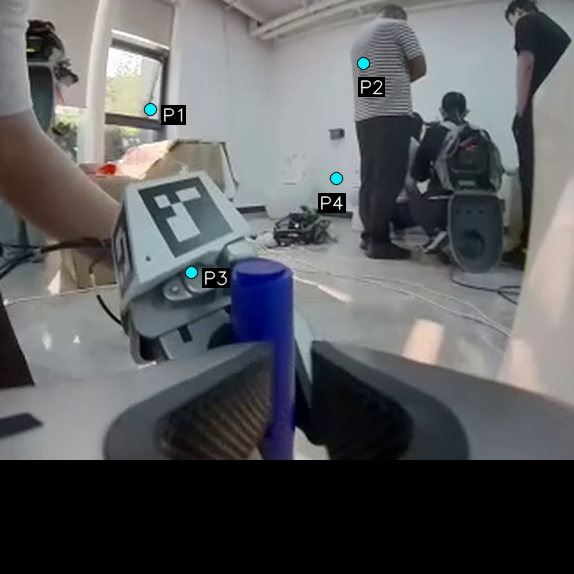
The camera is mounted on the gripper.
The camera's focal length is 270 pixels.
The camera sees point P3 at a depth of 0.17 metres.
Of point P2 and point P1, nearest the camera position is point P2.
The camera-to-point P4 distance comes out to 3.18 metres.
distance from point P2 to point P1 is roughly 2.36 metres
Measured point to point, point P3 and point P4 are 3.15 metres apart.
